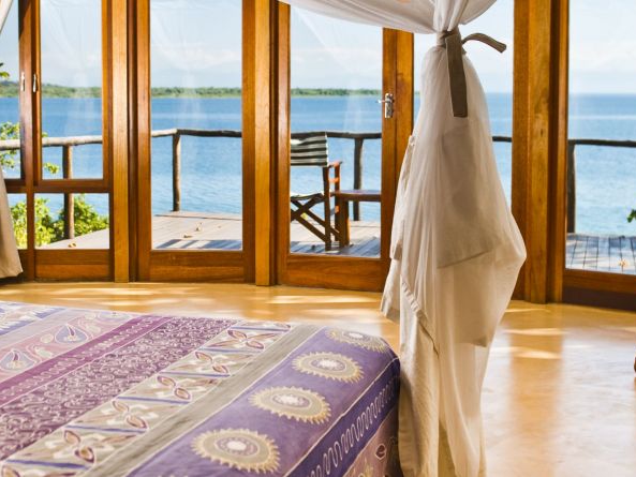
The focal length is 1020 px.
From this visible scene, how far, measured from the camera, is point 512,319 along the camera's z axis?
5089mm

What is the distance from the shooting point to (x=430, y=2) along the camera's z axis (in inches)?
113

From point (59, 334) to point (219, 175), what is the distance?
3.55 m

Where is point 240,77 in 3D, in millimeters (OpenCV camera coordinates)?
(-451, -939, 5949)

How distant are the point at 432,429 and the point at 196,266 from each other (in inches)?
148

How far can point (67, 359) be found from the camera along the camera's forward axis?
2292 millimetres

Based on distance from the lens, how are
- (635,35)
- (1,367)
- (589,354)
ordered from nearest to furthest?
(1,367), (589,354), (635,35)

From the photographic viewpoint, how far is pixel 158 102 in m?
5.96

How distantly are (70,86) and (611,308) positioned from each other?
3265mm

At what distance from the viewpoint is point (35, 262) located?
6.04 m

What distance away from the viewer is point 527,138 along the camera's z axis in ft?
18.0

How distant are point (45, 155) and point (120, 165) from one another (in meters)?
0.45

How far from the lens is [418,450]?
2473 mm

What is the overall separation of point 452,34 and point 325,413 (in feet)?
3.88

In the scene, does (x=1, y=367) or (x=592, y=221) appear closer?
(x=1, y=367)

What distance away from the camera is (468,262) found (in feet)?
8.47

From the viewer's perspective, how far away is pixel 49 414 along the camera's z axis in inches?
74.2

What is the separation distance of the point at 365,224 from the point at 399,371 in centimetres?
331

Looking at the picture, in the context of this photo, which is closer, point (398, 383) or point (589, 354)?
point (398, 383)

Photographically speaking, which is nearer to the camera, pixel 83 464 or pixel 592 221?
pixel 83 464

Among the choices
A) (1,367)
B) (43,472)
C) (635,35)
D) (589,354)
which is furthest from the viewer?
(635,35)

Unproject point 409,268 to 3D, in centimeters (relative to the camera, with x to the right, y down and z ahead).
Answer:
(23, 8, 263)

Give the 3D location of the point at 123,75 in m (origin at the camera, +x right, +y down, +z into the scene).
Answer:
(-1.13, -0.95, 5.90)
